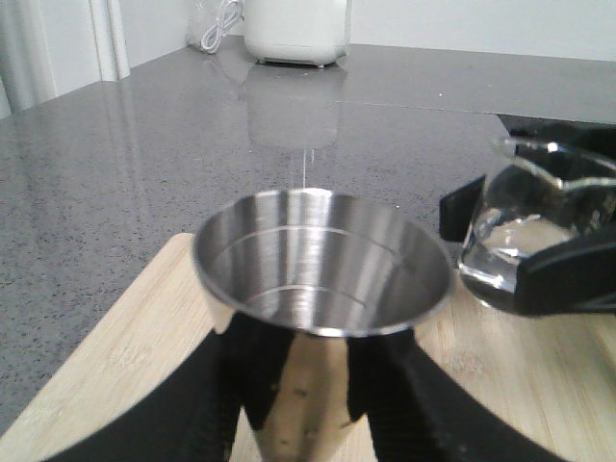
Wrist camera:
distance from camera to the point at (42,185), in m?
0.420

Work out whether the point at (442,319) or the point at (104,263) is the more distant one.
point at (104,263)

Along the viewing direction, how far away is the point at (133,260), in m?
0.324

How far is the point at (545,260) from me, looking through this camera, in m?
0.156

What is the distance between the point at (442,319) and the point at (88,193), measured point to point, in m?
0.311

